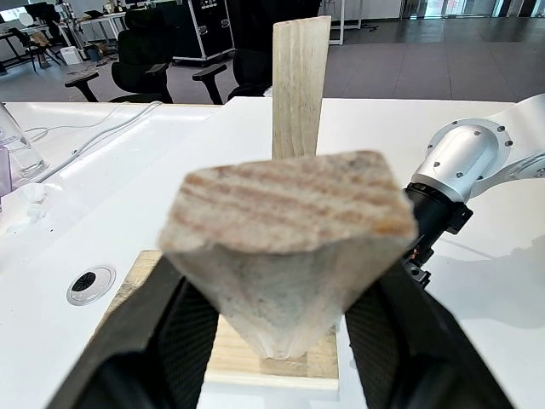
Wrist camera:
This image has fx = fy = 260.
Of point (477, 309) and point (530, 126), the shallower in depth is point (530, 126).
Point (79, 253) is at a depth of 31.5 cm.
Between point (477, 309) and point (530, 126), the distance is 16.5 cm.
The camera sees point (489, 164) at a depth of 20.6 cm.
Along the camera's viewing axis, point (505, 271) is 27.3 cm out.
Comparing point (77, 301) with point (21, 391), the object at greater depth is point (77, 301).
